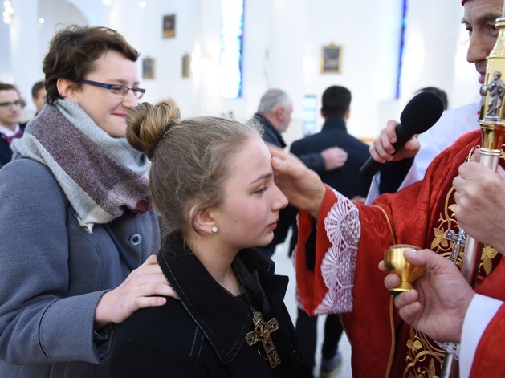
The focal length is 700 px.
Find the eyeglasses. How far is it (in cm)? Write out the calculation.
Location: (116, 88)
Endpoints: (79, 81), (143, 94)
Apparent size = sqrt((143 - 79)^2 + (94 - 81)^2) = 65 px
True size: about 12.8 cm
Depth = focal length * true size / apparent size = 700 * 12.8 / 65 = 137.8 cm
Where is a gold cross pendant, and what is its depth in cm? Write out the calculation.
Location: (264, 337)
Endpoints: (255, 310), (274, 367)
Apparent size = sqrt((274 - 255)^2 + (367 - 310)^2) = 60 px
True size: about 10.0 cm
Depth = focal length * true size / apparent size = 700 * 10.0 / 60 = 116.7 cm
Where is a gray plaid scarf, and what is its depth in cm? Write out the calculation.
Location: (87, 164)
Endpoints: (36, 117), (144, 212)
Apparent size = sqrt((144 - 36)^2 + (212 - 117)^2) = 144 px
True size: about 26.5 cm
Depth = focal length * true size / apparent size = 700 * 26.5 / 144 = 128.8 cm
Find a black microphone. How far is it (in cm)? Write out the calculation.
Location: (410, 124)
Endpoints: (363, 176), (437, 95)
Apparent size = sqrt((437 - 363)^2 + (176 - 95)^2) = 110 px
True size: about 20.5 cm
Depth = focal length * true size / apparent size = 700 * 20.5 / 110 = 130.5 cm
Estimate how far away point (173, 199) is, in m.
1.173
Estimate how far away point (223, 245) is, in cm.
119.0
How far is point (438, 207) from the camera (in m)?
1.255
